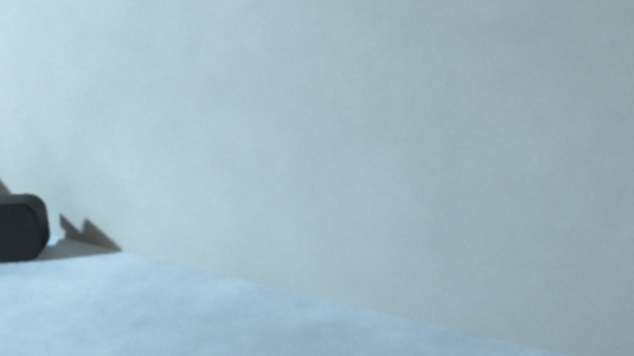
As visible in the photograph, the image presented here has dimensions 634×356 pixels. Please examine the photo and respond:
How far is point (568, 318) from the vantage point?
363mm

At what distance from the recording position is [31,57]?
1.683 feet

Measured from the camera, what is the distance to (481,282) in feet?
1.25

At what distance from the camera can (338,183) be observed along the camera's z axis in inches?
16.16

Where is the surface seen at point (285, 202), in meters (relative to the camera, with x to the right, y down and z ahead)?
(-0.017, 0.013, 0.432)

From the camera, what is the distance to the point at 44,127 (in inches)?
20.63

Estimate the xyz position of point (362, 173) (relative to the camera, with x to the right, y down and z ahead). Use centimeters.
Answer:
(2.2, -0.2, 40.1)

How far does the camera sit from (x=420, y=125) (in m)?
0.38

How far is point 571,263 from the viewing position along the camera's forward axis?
355mm

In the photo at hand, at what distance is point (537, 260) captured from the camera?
0.36m

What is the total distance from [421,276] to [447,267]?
0.60 inches

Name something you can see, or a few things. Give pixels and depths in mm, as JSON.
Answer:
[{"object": "charger", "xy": [12, 228], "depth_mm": 497}]
